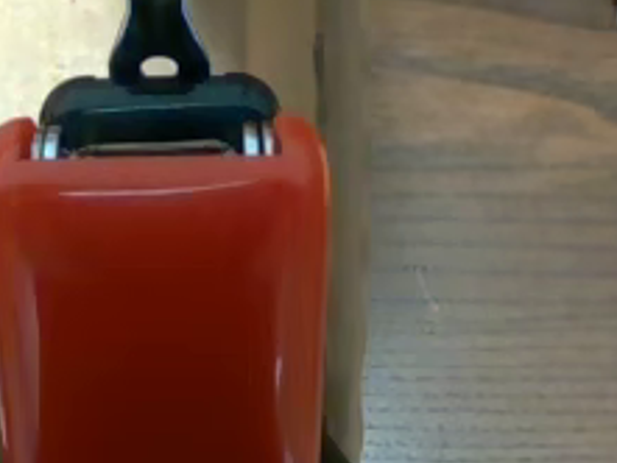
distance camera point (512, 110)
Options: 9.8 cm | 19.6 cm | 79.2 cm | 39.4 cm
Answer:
19.6 cm
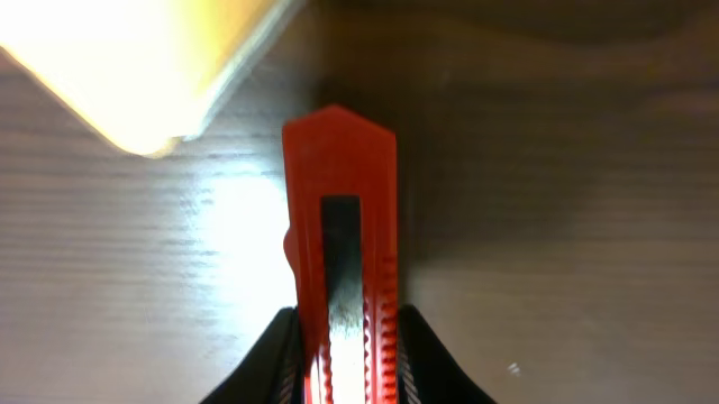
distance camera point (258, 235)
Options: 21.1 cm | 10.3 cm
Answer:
10.3 cm
